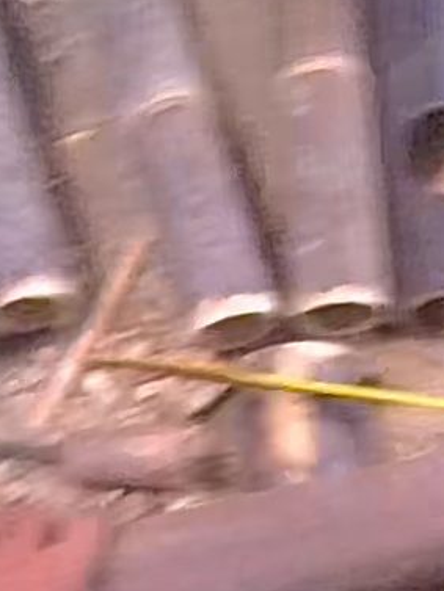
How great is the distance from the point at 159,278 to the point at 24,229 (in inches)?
3.96

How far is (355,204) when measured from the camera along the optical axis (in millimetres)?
704

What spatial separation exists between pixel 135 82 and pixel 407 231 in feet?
0.74

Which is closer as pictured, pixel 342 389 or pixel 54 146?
pixel 342 389

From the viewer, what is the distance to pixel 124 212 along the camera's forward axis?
0.70 meters

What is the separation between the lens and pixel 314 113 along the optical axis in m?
0.72

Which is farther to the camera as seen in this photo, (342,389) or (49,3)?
(49,3)

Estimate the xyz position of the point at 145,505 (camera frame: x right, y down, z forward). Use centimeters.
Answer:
(-5.0, 13.8, 64.5)

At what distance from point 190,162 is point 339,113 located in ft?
0.38

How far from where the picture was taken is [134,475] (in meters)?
0.62

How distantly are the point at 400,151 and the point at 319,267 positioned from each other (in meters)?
0.10

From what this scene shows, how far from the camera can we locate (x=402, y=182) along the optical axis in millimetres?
699

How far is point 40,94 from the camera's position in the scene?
2.565 feet

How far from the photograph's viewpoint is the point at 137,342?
695mm

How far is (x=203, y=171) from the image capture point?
0.68 metres

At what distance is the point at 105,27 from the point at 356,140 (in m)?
0.22

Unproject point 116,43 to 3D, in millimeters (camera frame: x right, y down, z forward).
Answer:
(-80, -191, 767)

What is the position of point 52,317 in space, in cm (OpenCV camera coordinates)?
(-11.6, 1.5, 67.8)

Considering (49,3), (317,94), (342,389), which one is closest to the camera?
(342,389)

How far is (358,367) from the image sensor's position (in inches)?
27.07

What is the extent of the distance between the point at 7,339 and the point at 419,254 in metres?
0.28

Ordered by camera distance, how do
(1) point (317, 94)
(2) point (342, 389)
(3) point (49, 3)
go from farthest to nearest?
(3) point (49, 3)
(1) point (317, 94)
(2) point (342, 389)
